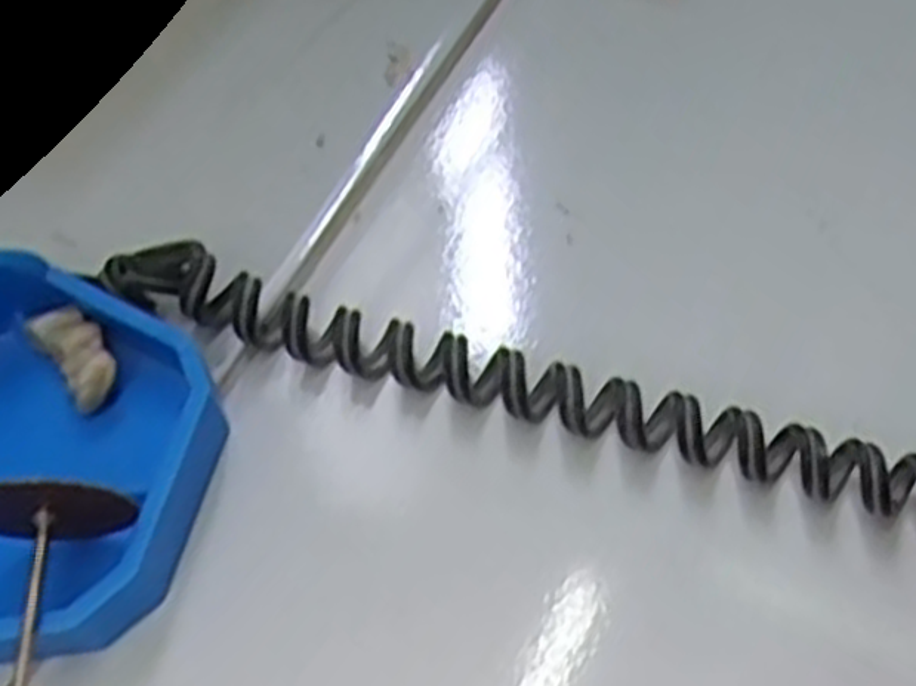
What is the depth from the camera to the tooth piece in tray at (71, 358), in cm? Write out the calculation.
Opposite edges: (41, 313), (102, 406)
Physical size across the view ≈ 2.4 cm
Size in pixels = √((102 − 41)² + (406 − 313)²) = 111 px
Focal length ≈ 1080 px
Depth = focal length × physical size ÷ size in pixels = 1080 × 2.4 ÷ 111 = 23.4 cm
